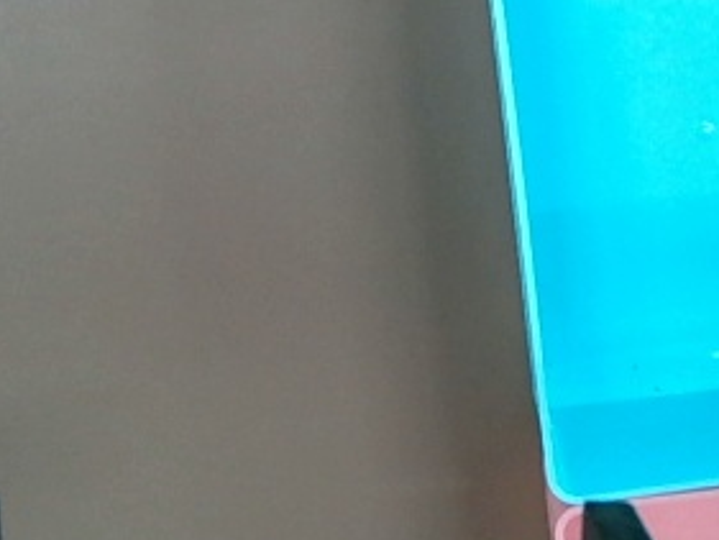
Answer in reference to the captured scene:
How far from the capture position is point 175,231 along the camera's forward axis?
0.563 m

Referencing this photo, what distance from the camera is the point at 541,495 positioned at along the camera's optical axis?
0.589 metres

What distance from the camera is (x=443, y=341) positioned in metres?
0.572

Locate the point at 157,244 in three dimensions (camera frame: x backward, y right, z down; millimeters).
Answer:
(-565, -114, -16)

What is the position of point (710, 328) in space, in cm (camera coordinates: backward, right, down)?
(-56.6, 19.9, 3.2)

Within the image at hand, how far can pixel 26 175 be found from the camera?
0.558 m

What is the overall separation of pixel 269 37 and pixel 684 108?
0.233 metres

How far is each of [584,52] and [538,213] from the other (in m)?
0.093

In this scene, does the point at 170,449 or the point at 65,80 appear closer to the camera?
the point at 65,80

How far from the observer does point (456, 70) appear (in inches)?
21.26

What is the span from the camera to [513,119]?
0.452m

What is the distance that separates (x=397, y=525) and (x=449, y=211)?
0.187 metres

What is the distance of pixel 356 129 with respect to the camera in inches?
21.58

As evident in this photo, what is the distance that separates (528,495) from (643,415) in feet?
0.276

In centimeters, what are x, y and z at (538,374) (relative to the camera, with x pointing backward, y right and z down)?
(-47.8, 8.5, 4.9)

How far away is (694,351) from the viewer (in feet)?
1.866

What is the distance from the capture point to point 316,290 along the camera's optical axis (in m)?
0.568

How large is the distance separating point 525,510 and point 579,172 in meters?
0.199

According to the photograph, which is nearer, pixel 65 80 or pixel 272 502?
pixel 65 80

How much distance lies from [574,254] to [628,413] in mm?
92
